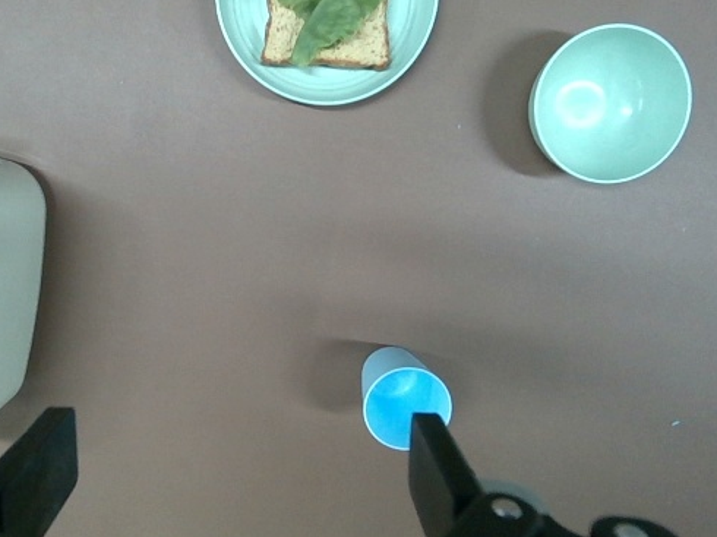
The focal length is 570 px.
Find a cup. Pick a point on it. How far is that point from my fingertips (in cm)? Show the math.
Where the fingertips would meet: at (244, 443), depth ≈ 16.4 cm
Cup: at (400, 387), depth ≈ 56.0 cm
Ahead = object depth - fingertip depth = 56.0 - 16.4 = 39.6 cm
Right of the fingertips ≈ 12.9 cm
Down from the fingertips ≈ 9.4 cm
Distance = √(ahead² + right² + down²) = √(39.6² + 12.9² + 9.4²) = 42.7 cm
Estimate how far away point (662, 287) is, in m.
0.56
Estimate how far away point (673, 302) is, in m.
0.56
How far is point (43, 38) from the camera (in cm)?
53.4
